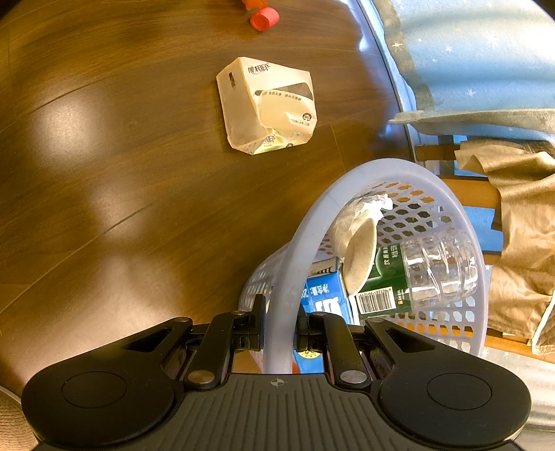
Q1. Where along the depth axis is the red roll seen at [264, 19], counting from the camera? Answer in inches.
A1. 10.0

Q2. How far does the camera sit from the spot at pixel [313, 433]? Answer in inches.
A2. 1.6

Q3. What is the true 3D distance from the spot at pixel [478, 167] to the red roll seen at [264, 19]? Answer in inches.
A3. 13.9

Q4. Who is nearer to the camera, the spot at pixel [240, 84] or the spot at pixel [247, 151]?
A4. spot at pixel [240, 84]

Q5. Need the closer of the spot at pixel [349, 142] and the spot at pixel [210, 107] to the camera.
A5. spot at pixel [210, 107]

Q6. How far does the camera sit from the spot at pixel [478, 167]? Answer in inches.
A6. 10.4

